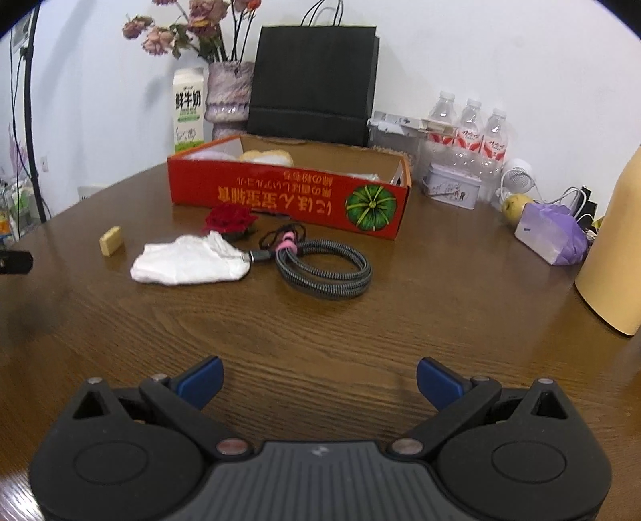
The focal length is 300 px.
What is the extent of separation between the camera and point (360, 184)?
32.2cm

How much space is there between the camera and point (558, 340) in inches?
9.25

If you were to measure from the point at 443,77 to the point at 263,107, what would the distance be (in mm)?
408

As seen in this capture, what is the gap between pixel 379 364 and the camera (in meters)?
0.201

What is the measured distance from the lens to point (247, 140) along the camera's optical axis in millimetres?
535

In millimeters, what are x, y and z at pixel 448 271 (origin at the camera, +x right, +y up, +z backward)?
(142, 19, -314)

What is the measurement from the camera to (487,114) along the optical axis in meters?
0.509

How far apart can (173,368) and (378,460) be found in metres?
0.167

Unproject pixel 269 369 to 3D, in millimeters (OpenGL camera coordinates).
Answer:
(-34, -52, -188)

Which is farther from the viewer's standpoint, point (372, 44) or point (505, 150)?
point (505, 150)

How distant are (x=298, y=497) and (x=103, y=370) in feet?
0.628

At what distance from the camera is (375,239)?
0.353 meters

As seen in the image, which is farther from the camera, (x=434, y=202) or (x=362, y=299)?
(x=434, y=202)

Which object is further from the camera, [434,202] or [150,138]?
[150,138]

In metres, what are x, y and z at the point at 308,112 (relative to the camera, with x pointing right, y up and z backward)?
(-0.027, 0.360, -0.532)

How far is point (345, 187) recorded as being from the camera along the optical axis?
32.9 centimetres

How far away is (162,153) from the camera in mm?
786

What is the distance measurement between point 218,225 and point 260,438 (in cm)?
22.4

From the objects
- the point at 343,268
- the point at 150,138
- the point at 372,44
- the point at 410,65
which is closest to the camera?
the point at 343,268

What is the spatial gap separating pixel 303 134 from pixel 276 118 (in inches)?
2.81

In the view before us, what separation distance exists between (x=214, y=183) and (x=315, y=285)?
229 millimetres

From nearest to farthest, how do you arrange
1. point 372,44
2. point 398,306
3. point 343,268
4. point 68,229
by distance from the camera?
point 398,306 → point 343,268 → point 68,229 → point 372,44

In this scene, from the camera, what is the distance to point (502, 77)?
1.461ft
